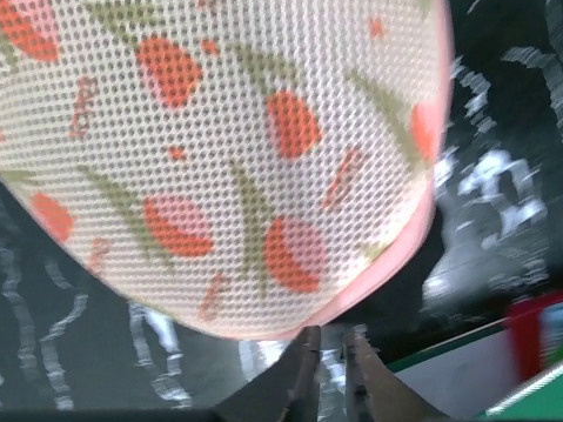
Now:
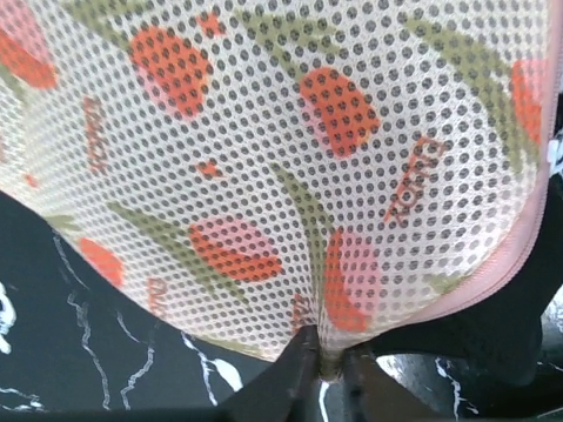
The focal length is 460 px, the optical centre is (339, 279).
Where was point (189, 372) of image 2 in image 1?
[117, 319]
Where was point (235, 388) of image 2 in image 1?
[162, 333]
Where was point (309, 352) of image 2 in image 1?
on the gripper
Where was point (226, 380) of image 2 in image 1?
[153, 325]
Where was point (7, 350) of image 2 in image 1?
out of view
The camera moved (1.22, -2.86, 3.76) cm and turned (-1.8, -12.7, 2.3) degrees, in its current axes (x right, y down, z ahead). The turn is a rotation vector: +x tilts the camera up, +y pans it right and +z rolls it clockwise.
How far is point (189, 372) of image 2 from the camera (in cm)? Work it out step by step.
In image 1: (117, 319)
Lens distortion: small
Corrected for the turn = (117, 319) rotated by (1.8, 12.7, -2.3) degrees = (234, 308)
Shift in y = 308 - 372 = -64 px
Pixels from centre = 308 - 279 = 29 px
Depth = (focal length × move down - pixels from centre × move ahead) / shift = (460 × (-2.86) - 29 × 3.76) / (-64) = (-1315.6 - 109.04) / (-64) = -1424.64 / (-64) = 22.3 cm
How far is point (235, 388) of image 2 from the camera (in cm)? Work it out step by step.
In image 1: (162, 333)
Lens distortion: small
Corrected for the turn = (162, 333) rotated by (1.8, 12.7, -2.3) degrees = (274, 320)
Shift in y = 320 - 388 = -68 px
Pixels from centre = 320 - 279 = 41 px
Depth = (focal length × move down - pixels from centre × move ahead) / shift = (460 × (-2.86) - 41 × 3.76) / (-68) = (-1315.6 - 154.16) / (-68) = -1469.76 / (-68) = 21.6 cm
